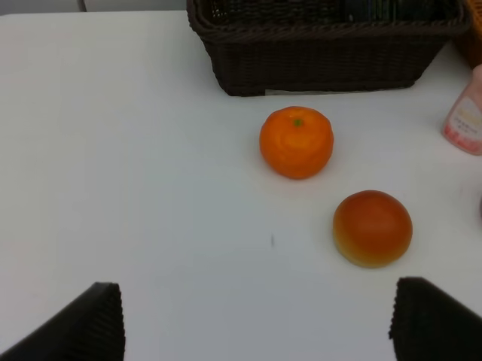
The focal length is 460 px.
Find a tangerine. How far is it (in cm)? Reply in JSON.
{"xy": [295, 142], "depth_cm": 41.1}
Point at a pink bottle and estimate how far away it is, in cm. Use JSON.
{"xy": [467, 116], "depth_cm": 42.9}
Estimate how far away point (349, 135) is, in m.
0.472
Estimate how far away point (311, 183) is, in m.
0.434
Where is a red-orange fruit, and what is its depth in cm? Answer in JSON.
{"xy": [373, 228], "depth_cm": 35.5}
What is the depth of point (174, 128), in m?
0.472
